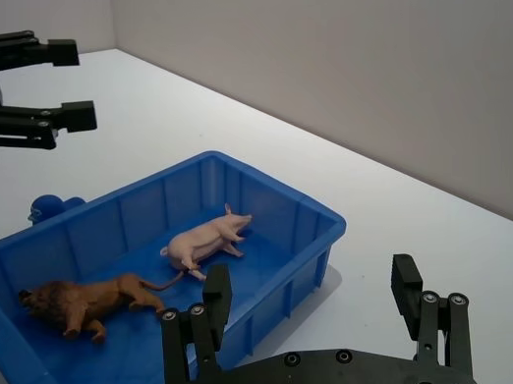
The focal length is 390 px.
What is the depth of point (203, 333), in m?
0.139
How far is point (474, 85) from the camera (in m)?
0.466
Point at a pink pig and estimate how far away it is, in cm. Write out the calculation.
Pixel: (198, 244)
Endpoints: (174, 268), (251, 219)
Span in the image = √((251 - 174)² + (268 - 219)²) = 91 px
True span ≈ 9.2 cm
Depth = focal length × true span / span in the image = 390 × 9.2 / 91 = 39.4 cm
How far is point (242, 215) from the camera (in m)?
0.420
